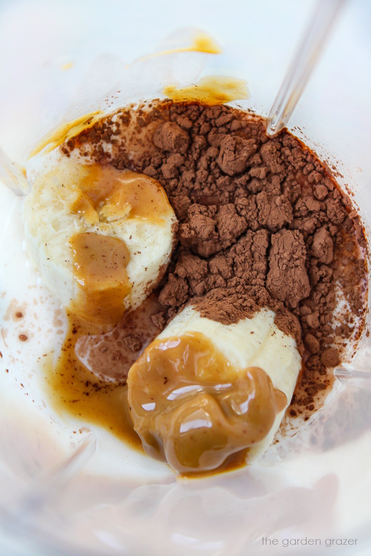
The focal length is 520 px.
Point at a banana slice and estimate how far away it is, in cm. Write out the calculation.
Pixel: (97, 234)
Endpoints: (50, 152), (138, 304)
Apparent size = √((138 - 50)² + (304 - 152)²) = 176 px
True size ≈ 3.8 cm
Distance from the camera = focal length · true size / apparent size = 520 · 3.8 / 176 = 11.2 cm
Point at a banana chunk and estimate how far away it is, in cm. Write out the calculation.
Pixel: (212, 388)
Endpoints: (140, 437), (291, 337)
Apparent size = √((291 - 140)² + (437 - 337)²) = 181 px
True size ≈ 3.4 cm
Distance from the camera = focal length · true size / apparent size = 520 · 3.4 / 181 = 9.8 cm
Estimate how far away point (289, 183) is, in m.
0.117
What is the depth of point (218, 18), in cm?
11.0
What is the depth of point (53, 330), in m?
0.122
